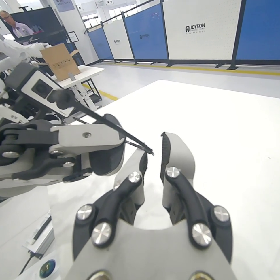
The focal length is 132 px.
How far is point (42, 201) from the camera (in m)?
1.094
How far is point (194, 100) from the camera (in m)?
0.438
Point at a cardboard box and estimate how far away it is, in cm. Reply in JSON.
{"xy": [60, 62], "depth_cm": 123.1}
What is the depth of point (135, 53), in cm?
346.8
